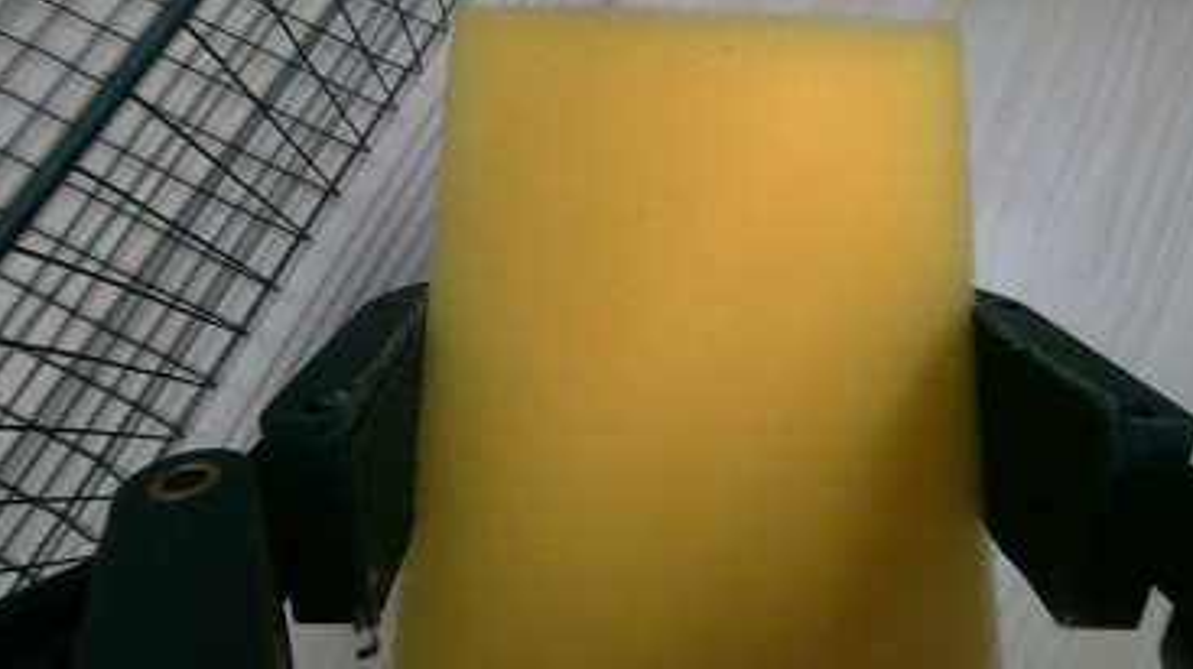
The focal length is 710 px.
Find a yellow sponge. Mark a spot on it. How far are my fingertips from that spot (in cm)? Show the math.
Where the fingertips would meet: pixel (684, 326), depth ≈ 11.4 cm
Yellow sponge: pixel (697, 475), depth ≈ 7.9 cm
Ahead = object depth − fingertip depth = 7.9 − 11.4 = -3.5 cm
Right of the fingertips ≈ -0.1 cm
Down from the fingertips ≈ 1.5 cm
Total distance = √(ahead² + right² + down²) = √((-3.5)² + (-0.1)² + 1.5²) = 3.8 cm
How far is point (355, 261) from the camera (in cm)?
17.4
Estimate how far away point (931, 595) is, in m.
0.079
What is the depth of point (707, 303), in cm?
8.2
